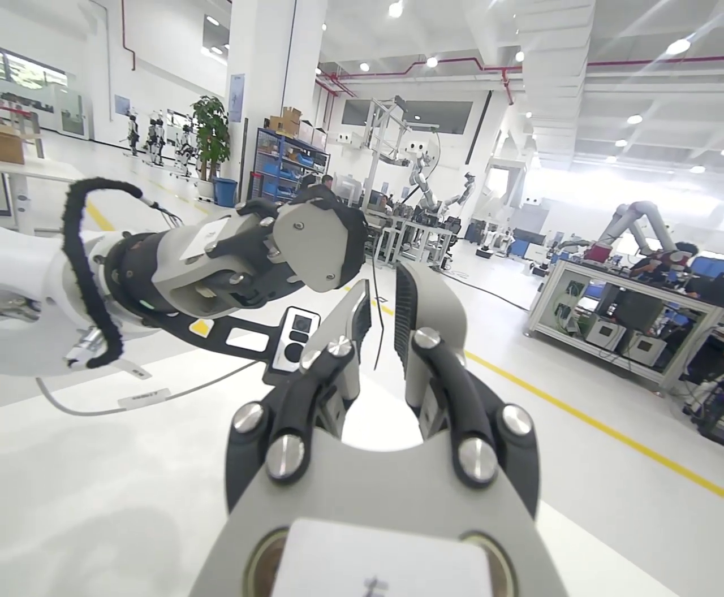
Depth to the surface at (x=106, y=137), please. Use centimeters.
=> 557.1cm
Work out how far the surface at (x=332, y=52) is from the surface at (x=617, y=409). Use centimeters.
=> 804.3cm
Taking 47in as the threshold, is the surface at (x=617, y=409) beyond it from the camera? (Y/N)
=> Y
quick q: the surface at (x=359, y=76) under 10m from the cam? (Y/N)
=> Y
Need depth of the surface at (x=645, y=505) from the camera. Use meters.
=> 1.217m
